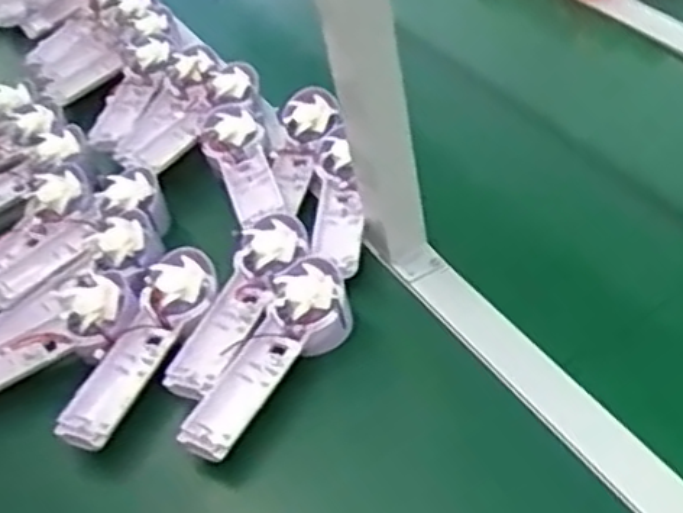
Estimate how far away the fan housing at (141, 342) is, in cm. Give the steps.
Edge pixels: (204, 253), (68, 443)
True size: about 18.4 cm
Size in pixels = sqrt((204 - 68)^2 + (443 - 253)^2) = 234 px
Focal length: about 890 px
Distance from the camera = focal length * true size / size in pixels = 890 * 18.4 / 234 = 70.0 cm
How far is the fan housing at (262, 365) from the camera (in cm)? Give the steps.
Edge pixels: (178, 442), (342, 277)
True size: about 17.9 cm
Size in pixels = sqrt((342 - 178)^2 + (442 - 277)^2) = 233 px
Distance from the camera = focal length * true size / size in pixels = 890 * 17.9 / 233 = 68.4 cm
